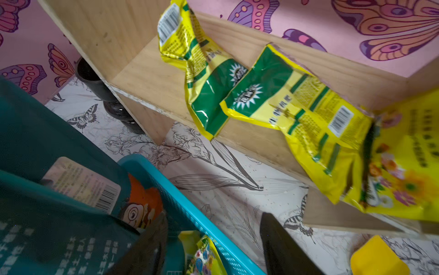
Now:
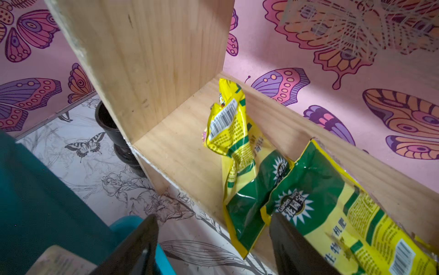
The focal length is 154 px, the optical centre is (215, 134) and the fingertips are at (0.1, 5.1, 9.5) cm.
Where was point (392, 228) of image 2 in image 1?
[335, 98]
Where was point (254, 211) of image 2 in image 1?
[214, 105]
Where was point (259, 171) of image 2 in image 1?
[213, 71]
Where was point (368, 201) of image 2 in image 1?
[315, 82]
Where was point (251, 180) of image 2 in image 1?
[206, 78]
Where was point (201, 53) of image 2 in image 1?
out of view
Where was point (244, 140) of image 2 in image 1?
[193, 43]
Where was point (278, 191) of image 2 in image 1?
[236, 90]
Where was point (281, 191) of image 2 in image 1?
[239, 90]
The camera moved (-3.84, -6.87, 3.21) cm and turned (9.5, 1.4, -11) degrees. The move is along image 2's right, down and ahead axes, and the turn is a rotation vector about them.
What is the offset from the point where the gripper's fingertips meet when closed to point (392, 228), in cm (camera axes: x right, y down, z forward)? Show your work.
Same point in image 1: (335, 98)
Lens distortion: small, but non-square pixels can throw off triangulation
Depth by eye ~ 15.3 cm
Right of the camera ~ 17.6 cm
Down from the camera ~ 8.7 cm
Offset = (right, down, depth) - fingertips = (17.6, 8.7, 15.3) - (0.1, 5.1, 9.5) = (17.5, 3.6, 5.8) cm
Between the fingers? no
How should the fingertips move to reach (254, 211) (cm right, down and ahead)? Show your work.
Same point in image 1: (214, 105)
Lens distortion: small, but non-square pixels can throw off triangulation
Depth by eye ~ 14.5 cm
Right of the camera ~ 3.6 cm
Down from the camera ~ 6.7 cm
Offset = (right, down, depth) - fingertips = (3.6, 6.7, 14.5) - (0.1, 5.1, 9.5) = (3.5, 1.6, 5.0) cm
Between the fingers? no
